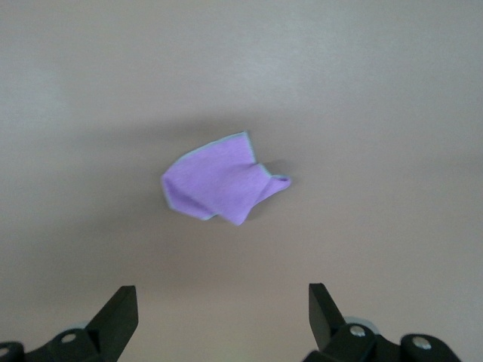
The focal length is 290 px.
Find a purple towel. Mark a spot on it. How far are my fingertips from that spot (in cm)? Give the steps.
Where the fingertips would meet: pixel (224, 288), depth ~ 16.4 cm
Purple towel: pixel (219, 179), depth ~ 44.7 cm
Ahead = object depth - fingertip depth = 44.7 - 16.4 = 28.3 cm
Right of the fingertips ~ -2.6 cm
Down from the fingertips ~ -6.4 cm
Distance = sqrt(ahead**2 + right**2 + down**2) = sqrt(28.3**2 + (-2.6)**2 + (-6.4)**2) = 29.1 cm
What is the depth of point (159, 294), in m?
0.52
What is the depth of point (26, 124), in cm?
43.6
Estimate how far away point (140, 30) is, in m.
0.40
